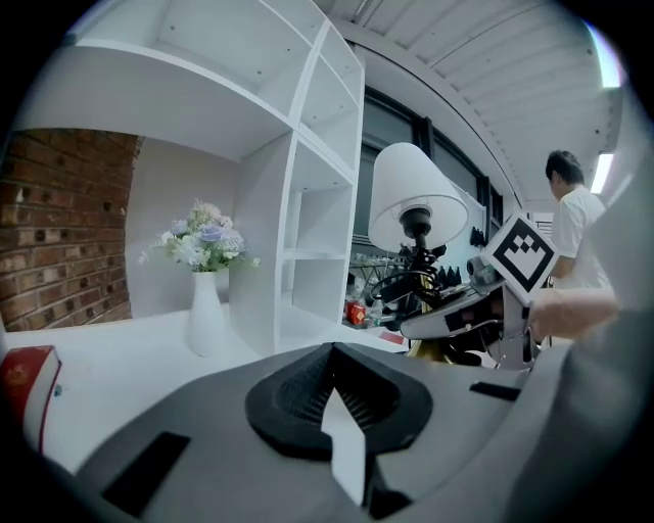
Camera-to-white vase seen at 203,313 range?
The depth is 0.265m.
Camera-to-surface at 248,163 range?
The depth is 0.326m.
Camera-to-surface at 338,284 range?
The depth is 0.507m.
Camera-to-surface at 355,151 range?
The depth is 0.450m.
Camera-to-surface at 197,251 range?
The depth is 0.227m.
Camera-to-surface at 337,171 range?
The depth is 0.385m.
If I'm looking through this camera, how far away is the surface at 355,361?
Maybe 0.075m.
